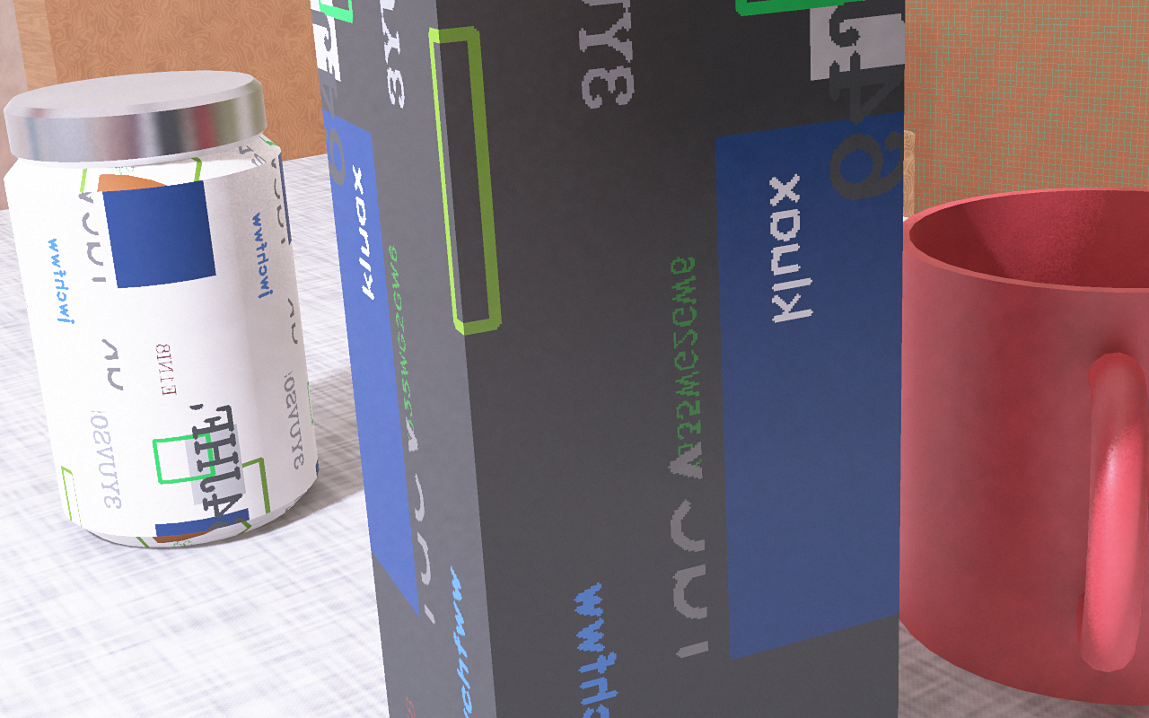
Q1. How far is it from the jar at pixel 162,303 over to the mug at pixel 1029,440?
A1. 8.5 inches

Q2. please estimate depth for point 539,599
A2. 9.0 inches

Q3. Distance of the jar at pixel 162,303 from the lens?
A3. 15.4 inches

